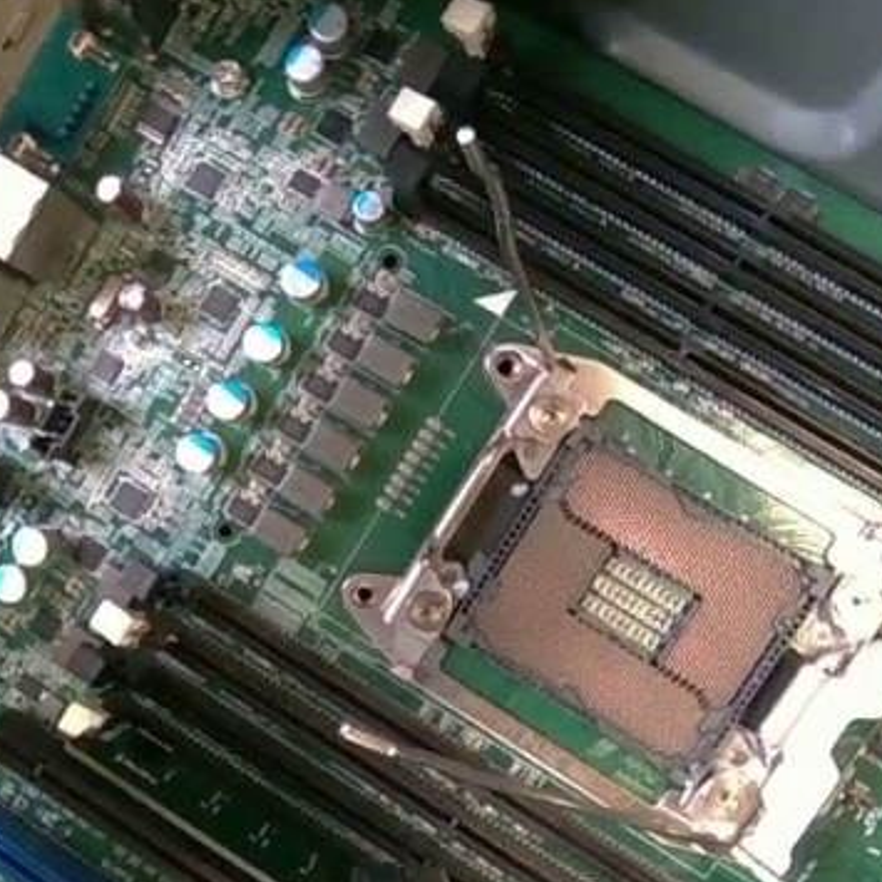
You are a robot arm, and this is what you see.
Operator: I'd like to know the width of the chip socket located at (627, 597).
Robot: Best guess: 5.9 centimetres.
